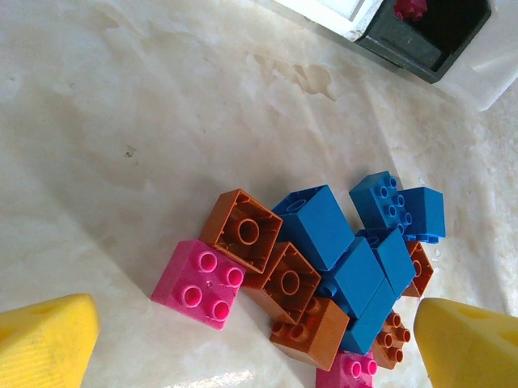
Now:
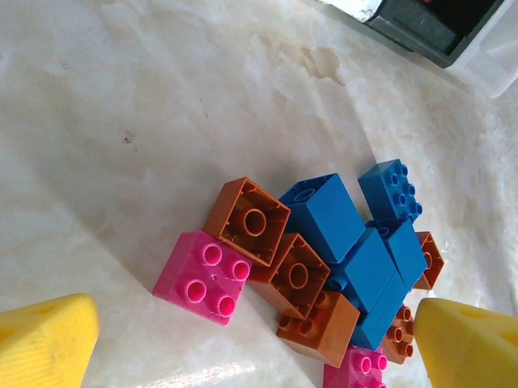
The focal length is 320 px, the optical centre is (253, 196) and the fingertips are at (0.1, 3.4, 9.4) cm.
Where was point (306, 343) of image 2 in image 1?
[297, 347]
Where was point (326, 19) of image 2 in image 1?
[318, 38]
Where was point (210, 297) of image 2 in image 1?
[205, 302]
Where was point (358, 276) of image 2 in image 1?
[347, 283]
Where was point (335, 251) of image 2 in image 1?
[325, 259]
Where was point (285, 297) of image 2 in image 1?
[277, 303]
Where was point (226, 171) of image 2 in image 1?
[222, 183]
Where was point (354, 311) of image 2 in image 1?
[343, 317]
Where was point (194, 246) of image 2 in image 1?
[191, 254]
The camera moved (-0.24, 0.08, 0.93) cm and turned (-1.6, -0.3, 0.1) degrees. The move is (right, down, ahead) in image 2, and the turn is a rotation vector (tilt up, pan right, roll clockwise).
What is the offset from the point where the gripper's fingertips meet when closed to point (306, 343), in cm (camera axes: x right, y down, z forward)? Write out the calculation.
Match in image 1: (297, 347)
Lens distortion: small
Corrected for the turn = (297, 347) rotated by (1.6, 0.3, -0.1) degrees = (298, 336)
Disparity in x = 298 - 306 = -8 px, too small to triangulate
Depth ~ 15.7 cm
Right of the camera = (x - centre x) * depth / focal length = (306 - 253) * 15.7 / 320 = 2.6 cm
Down from the camera = (y - centre y) * depth / focal length = (343 - 196) * 15.7 / 320 = 7.2 cm
From the fingertips = (right, down, depth) - fingertips = (2.6, 7.2, 15.7) - (0.1, 3.4, 9.4) = (2.5, 3.8, 6.3) cm
Between the fingers? no
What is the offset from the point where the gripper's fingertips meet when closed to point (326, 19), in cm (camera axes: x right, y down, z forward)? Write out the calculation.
Match in image 1: (318, 38)
Lens distortion: small
Corrected for the turn = (318, 38) rotated by (1.6, 0.3, -0.1) degrees = (320, 26)
Disparity in y = 26 - 19 = 7 px, too small to triangulate
Depth ~ 24.0 cm
Right of the camera ~ 5.5 cm
Down from the camera ~ -13.5 cm
From the fingertips = (right, down, depth) - fingertips = (5.5, -13.5, 24.0) - (0.1, 3.4, 9.4) = (5.4, -16.9, 14.6) cm
Between the fingers? no
